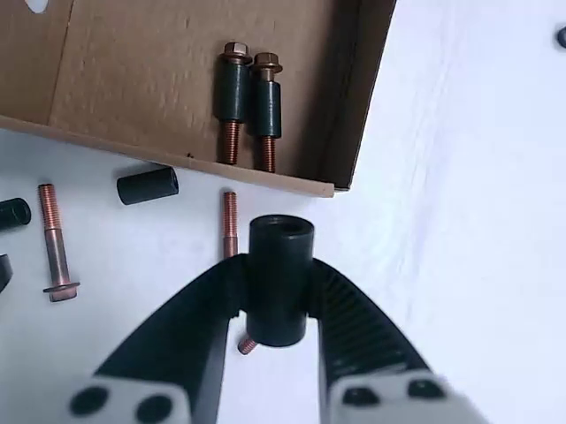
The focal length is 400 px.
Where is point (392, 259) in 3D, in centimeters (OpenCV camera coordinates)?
(6.8, 3.2, 26.6)

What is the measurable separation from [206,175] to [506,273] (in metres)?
0.211

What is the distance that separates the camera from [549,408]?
0.272 meters

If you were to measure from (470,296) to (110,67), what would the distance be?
0.278 m

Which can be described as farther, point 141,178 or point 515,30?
point 515,30

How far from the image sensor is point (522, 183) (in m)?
0.270

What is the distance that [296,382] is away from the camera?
0.263 m

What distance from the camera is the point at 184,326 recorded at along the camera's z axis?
0.326ft

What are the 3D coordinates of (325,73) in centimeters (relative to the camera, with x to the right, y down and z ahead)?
(2.3, -9.0, 25.9)

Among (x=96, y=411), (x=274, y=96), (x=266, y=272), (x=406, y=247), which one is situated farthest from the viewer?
(x=406, y=247)

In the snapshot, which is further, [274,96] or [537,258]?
[537,258]

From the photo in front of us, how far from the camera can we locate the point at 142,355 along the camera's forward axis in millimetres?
87

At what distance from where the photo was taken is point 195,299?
0.366 ft

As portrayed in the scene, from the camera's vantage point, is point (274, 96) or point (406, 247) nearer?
point (274, 96)

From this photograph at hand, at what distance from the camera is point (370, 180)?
0.869 ft

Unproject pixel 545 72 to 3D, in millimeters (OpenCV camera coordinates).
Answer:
(172, -94, 270)

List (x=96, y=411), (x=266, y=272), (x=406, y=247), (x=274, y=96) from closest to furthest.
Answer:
1. (x=96, y=411)
2. (x=266, y=272)
3. (x=274, y=96)
4. (x=406, y=247)

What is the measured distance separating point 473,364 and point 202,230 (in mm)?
202

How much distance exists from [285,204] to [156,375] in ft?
0.609

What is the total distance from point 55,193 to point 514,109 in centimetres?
30.6

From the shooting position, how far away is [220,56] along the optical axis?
0.256 metres

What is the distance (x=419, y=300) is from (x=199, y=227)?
6.06 inches

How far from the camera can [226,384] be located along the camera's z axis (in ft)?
0.857
